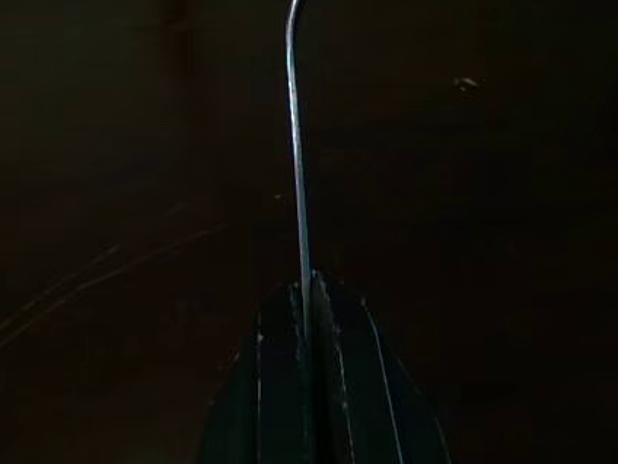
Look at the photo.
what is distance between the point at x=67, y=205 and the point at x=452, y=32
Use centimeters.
About 29.4 cm.

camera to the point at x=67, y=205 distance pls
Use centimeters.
About 28.4 cm.

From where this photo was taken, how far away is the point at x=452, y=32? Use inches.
About 16.8 in.

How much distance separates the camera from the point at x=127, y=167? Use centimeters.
About 30.7 cm.

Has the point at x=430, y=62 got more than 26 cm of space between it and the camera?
Yes.

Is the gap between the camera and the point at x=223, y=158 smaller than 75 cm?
Yes.

